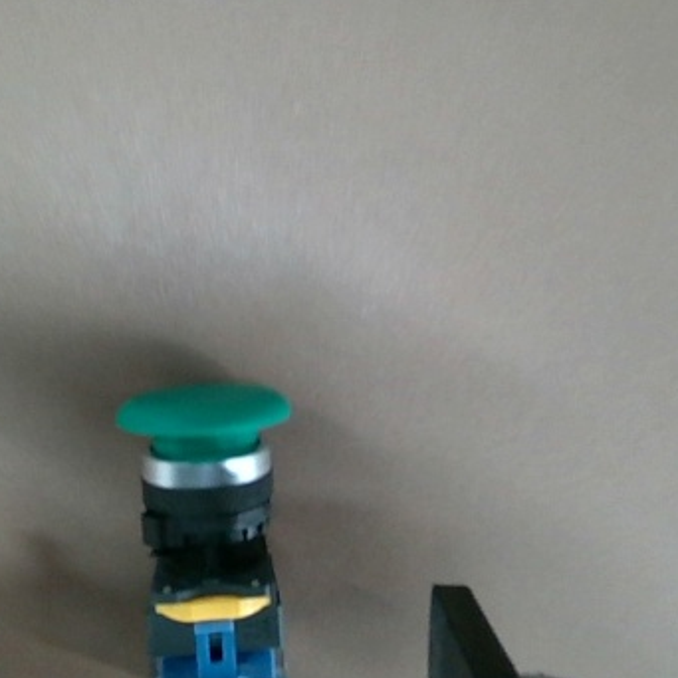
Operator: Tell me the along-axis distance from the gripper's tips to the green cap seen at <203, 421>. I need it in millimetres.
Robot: Still 8 mm.
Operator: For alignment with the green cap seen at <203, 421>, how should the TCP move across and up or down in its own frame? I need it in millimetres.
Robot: You'd move 2 mm left and 38 mm up.
